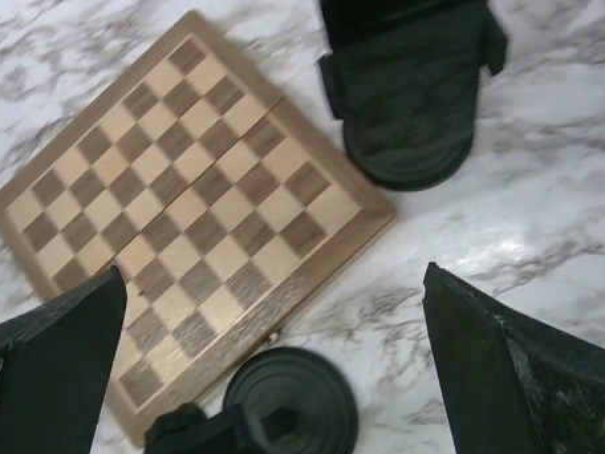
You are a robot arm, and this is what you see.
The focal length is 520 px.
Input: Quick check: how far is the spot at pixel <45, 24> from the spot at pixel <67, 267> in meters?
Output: 0.292 m
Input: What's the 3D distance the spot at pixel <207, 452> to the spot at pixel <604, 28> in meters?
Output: 0.445 m
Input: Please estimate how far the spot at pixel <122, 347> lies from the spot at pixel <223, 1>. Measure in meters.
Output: 0.349 m
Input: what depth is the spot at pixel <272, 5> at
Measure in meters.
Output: 0.509 m
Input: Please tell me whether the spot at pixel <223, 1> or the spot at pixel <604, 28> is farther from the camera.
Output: the spot at pixel <223, 1>
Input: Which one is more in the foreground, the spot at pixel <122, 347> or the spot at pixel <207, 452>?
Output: the spot at pixel <207, 452>
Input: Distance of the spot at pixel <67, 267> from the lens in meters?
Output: 0.471 m
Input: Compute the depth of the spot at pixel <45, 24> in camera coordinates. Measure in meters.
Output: 0.571 m
